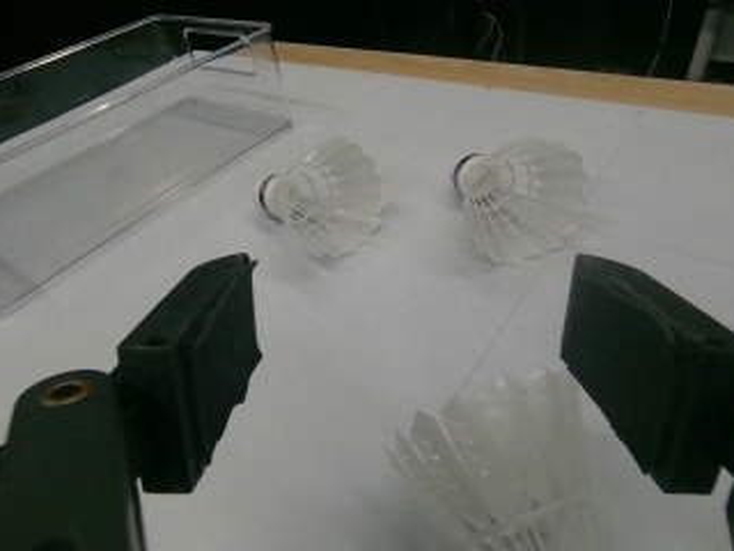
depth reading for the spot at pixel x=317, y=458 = 188 mm
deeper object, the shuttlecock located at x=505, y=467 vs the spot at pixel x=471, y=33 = The spot at pixel x=471, y=33
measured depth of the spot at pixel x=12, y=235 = 342 mm
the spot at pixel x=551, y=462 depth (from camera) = 129 mm
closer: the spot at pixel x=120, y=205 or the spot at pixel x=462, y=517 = The spot at pixel x=462, y=517
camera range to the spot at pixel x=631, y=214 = 265 mm
